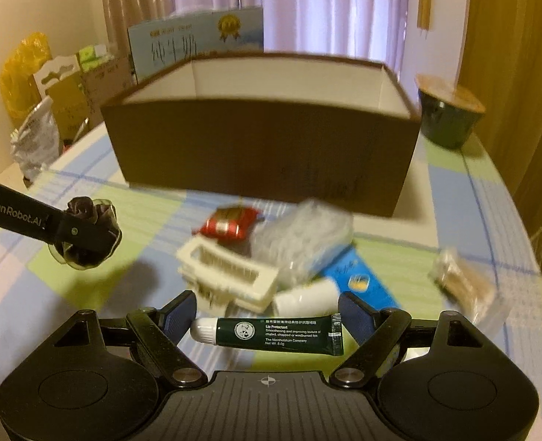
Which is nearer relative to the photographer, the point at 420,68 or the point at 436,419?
the point at 436,419

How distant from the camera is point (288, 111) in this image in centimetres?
22.3

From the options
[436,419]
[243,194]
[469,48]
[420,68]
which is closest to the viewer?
[436,419]

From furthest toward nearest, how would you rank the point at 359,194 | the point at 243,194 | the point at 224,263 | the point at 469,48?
the point at 469,48 → the point at 243,194 → the point at 359,194 → the point at 224,263

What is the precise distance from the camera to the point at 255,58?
40.7cm

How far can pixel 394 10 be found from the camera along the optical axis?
920 mm

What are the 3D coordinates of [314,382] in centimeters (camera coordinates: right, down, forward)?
(1.0, 3.6, 5.4)

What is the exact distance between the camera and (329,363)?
176mm

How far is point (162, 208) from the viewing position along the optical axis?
0.304m

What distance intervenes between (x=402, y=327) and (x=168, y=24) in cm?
57.5

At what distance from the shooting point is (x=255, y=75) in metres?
0.429

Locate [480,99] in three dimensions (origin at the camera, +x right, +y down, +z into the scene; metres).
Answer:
(0.491, -0.287, 0.463)

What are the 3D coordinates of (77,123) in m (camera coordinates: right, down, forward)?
(-0.857, -0.438, 0.952)

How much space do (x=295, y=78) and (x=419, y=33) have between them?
77.4cm

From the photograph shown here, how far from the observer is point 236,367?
175mm

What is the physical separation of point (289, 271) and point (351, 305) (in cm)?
9.9

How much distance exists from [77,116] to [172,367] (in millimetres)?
1300

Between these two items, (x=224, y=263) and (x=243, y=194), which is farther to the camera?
(x=243, y=194)

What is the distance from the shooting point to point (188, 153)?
28.1 centimetres

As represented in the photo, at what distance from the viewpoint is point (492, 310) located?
7.11 inches

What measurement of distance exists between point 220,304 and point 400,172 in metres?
0.196

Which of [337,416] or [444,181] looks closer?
[337,416]

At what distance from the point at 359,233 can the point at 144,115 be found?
0.831 feet
